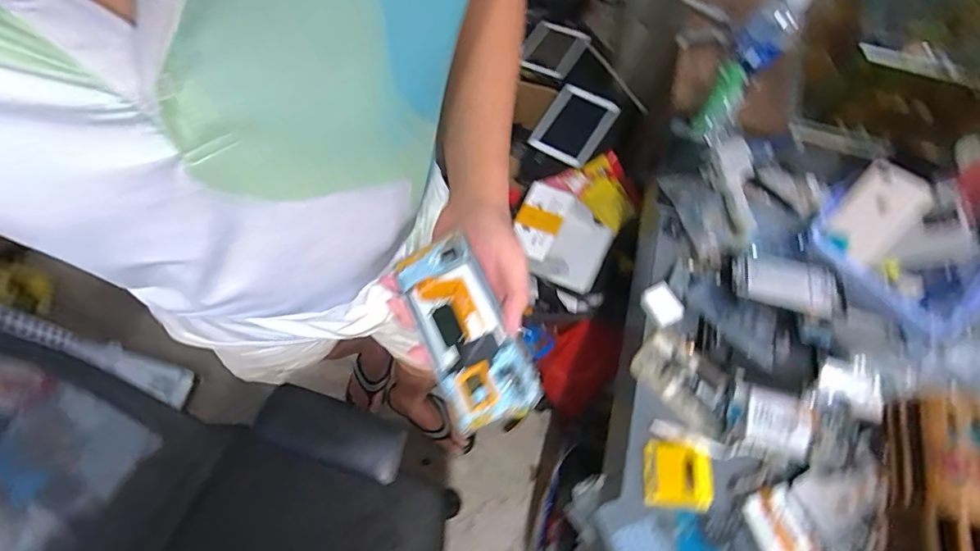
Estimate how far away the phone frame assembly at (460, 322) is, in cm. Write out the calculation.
Opposite edges: (431, 243), (503, 418)
Actual span ~ 16.1 cm
Span in pixels = sqrt((503 - 431)**2 + (418 - 243)**2) = 189 px
Focal length ~ 490 px
Distance from the camera = focal length * actual span / span in pixels = 490 * 16.1 / 189 = 41.7 cm
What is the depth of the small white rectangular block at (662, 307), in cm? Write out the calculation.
Opposite edges: (649, 287), (676, 323)
Actual span ~ 6.6 cm
Span in pixels = sqrt((676 - 649)**2 + (323 - 287)**2) = 45 px
Distance from the camera = focal length * actual span / span in pixels = 490 * 6.6 / 45 = 71.9 cm
